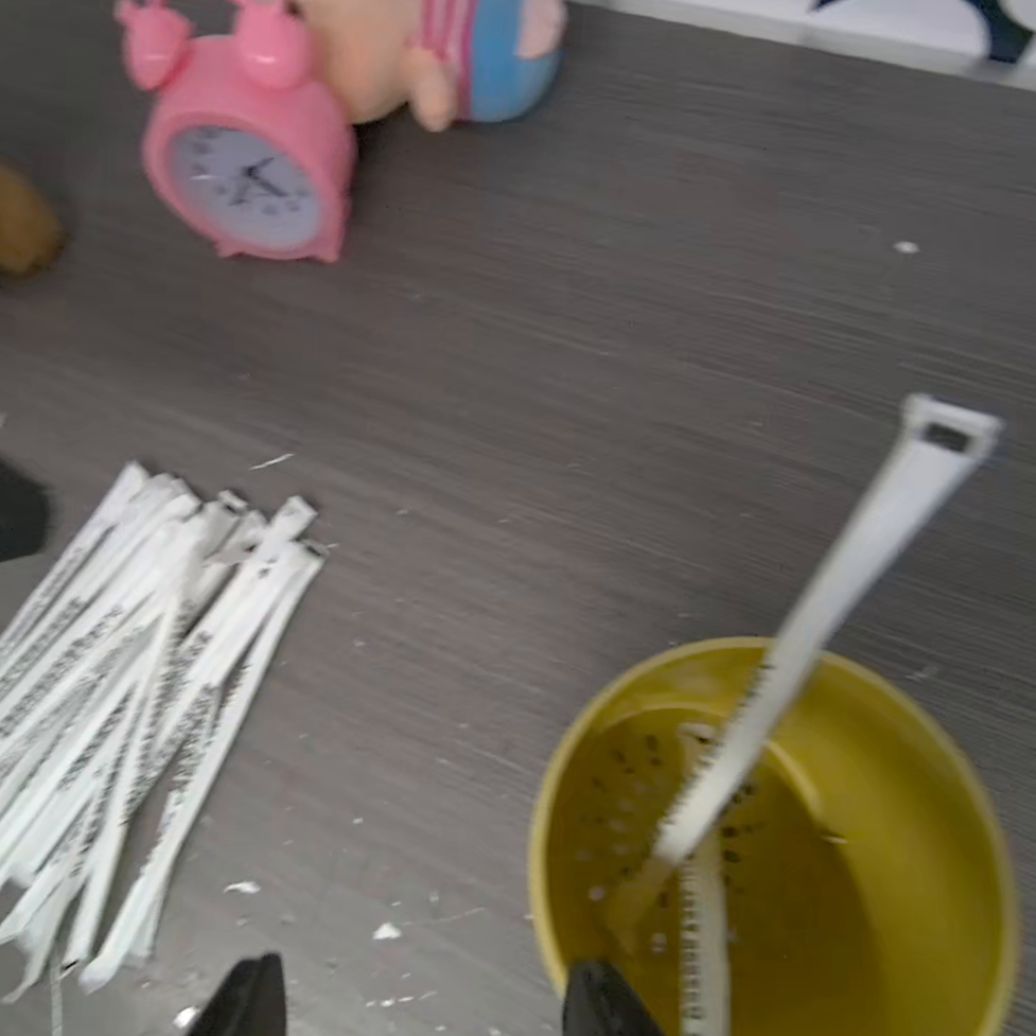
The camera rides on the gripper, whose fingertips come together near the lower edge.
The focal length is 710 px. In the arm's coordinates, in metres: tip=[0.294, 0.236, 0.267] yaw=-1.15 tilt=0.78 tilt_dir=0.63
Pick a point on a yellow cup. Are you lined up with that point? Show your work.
Yellow cup: at (872, 892)
Spot straight below the gripper: (544, 870)
Offset right in the picture ≈ 0.111 m
Offset up in the picture ≈ 0.001 m
Picture right, in the arm's axes = (cos(yaw), sin(yaw)) = (cos(-1.15), sin(-1.15)) = (0.408, -0.913)
Picture up, in the arm's axes = (-sin(yaw), cos(yaw)) = (0.913, 0.408)
Move = offset right × picture right + offset up × picture up = 0.111 × (0.408, -0.913) + 0.001 × (0.913, 0.408) = (0.046, -0.101) m
Goal = tip + move = (0.294, 0.236) + (0.046, -0.101) = (0.340, 0.135) m
Length of the move = √(0.046² + (-0.101)²) = 0.111 m
Lined up (within 0.02 m)? 0.111 ≥ 0.02, so no
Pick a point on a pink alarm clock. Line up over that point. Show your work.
Pink alarm clock: at (250, 137)
Spot straight below the gripper: (544, 870)
Offset right in the picture ≈ -0.130 m
Offset up in the picture ≈ 0.326 m
Picture right, in the arm's axes = (cos(yaw), sin(yaw)) = (cos(-1.15), sin(-1.15)) = (0.408, -0.913)
Picture up, in the arm's axes = (-sin(yaw), cos(yaw)) = (0.913, 0.408)
Move = offset right × picture right + offset up × picture up = -0.130 × (0.408, -0.913) + 0.326 × (0.913, 0.408) = (0.245, 0.252) m
Goal = tip + move = (0.294, 0.236) + (0.245, 0.252) = (0.539, 0.488) m
Length of the move = √(0.245² + 0.252²) = 0.351 m
Lined up already (within 0.02 m)? 0.351 ≥ 0.02, so no
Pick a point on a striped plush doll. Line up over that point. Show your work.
Striped plush doll: at (434, 21)
Spot straight below the gripper: (544, 870)
Offset right in the picture ≈ -0.039 m
Offset up in the picture ≈ 0.389 m
Picture right, in the arm's axes = (cos(yaw), sin(yaw)) = (cos(-1.15), sin(-1.15)) = (0.408, -0.913)
Picture up, in the arm's axes = (-sin(yaw), cos(yaw)) = (0.913, 0.408)
Move = offset right × picture right + offset up × picture up = -0.039 × (0.408, -0.913) + 0.389 × (0.913, 0.408) = (0.339, 0.194) m
Goal = tip + move = (0.294, 0.236) + (0.339, 0.194) = (0.633, 0.430) m
Length of the move = √(0.339² + 0.194²) = 0.391 m
Lined up already (within 0.02 m)? 0.391 ≥ 0.02, so no
